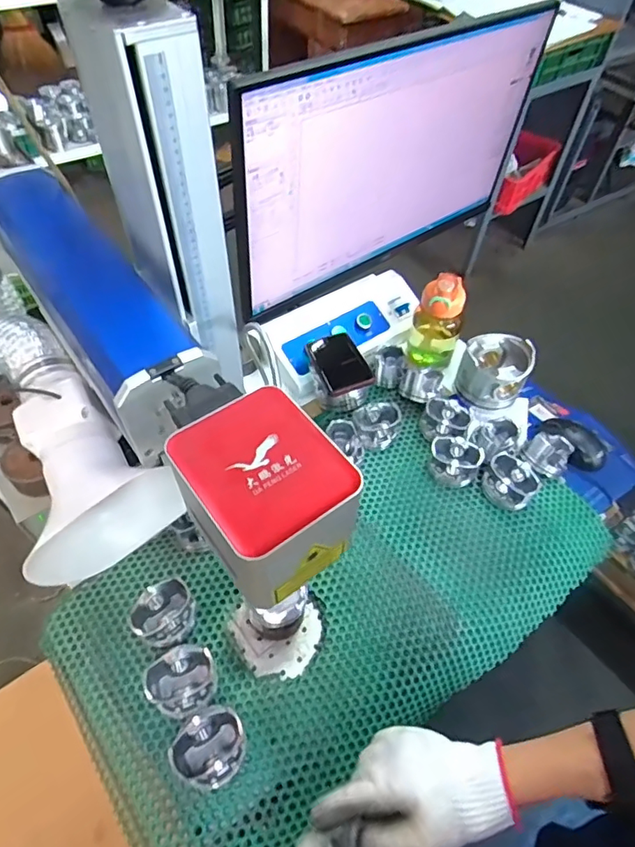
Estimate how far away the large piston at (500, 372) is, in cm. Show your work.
Opposite edges: (457, 371), (532, 370)
True span ~ 13.4 cm
Span in pixels = sqrt((532 - 457)**2 + (371 - 370)**2) = 75 px
Focal length ~ 520 px
Depth = focal length * true span / span in pixels = 520 * 13.4 / 75 = 92.9 cm
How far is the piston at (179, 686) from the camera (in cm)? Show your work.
Opposite edges: (179, 645), (179, 720)
True span ~ 8.4 cm
Span in pixels = 720 - 645 = 75 px
Depth = focal length * true span / span in pixels = 520 * 8.4 / 75 = 58.2 cm
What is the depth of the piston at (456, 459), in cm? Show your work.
Opposite edges: (428, 462), (483, 462)
True span ~ 8.4 cm
Span in pixels = 483 - 428 = 55 px
Depth = focal length * true span / span in pixels = 520 * 8.4 / 55 = 79.4 cm
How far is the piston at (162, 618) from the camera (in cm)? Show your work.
Opposite edges: (162, 581), (162, 649)
True span ~ 8.2 cm
Span in pixels = 649 - 581 = 68 px
Depth = focal length * true span / span in pixels = 520 * 8.2 / 68 = 62.7 cm
